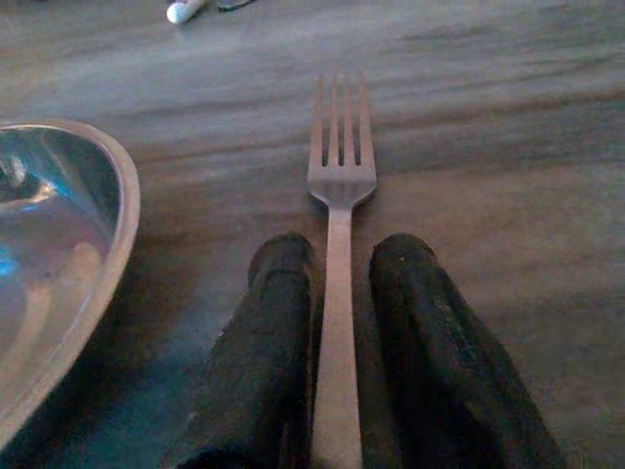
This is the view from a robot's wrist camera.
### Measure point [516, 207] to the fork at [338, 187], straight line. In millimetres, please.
54 mm

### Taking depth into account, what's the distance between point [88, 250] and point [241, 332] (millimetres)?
84 mm

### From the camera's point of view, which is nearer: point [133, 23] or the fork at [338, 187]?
the fork at [338, 187]

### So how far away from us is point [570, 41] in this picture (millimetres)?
178 mm

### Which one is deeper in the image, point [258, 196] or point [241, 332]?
point [258, 196]

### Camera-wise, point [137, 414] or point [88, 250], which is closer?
point [137, 414]

